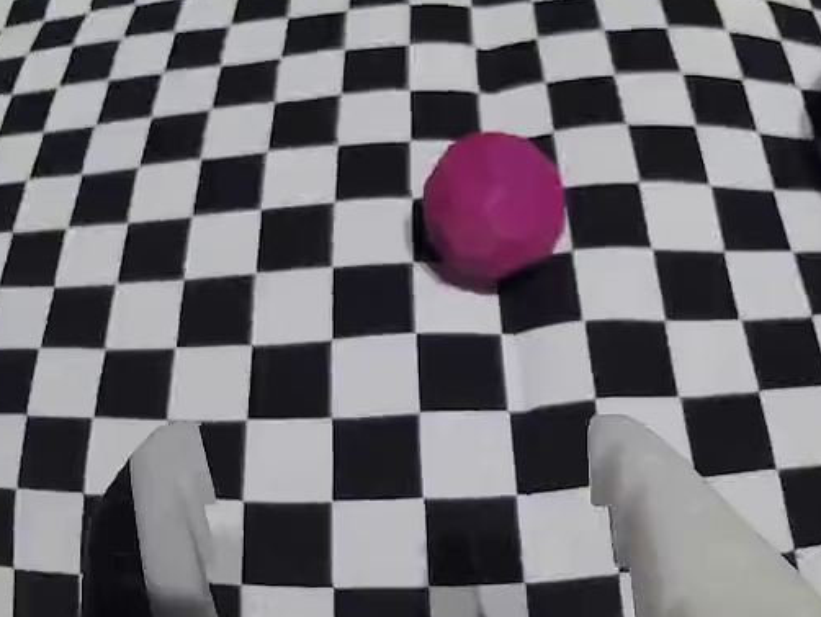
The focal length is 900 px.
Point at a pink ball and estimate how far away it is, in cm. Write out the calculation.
Pixel: (493, 195)
Opposite edges: (429, 235), (557, 171)
Size in the image = sqrt((557 - 429)^2 + (235 - 171)^2) = 143 px
Actual size: about 3.3 cm
Depth = focal length * actual size / size in the image = 900 * 3.3 / 143 = 20.8 cm
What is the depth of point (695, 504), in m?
0.090
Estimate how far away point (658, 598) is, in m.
0.082
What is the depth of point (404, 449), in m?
0.195
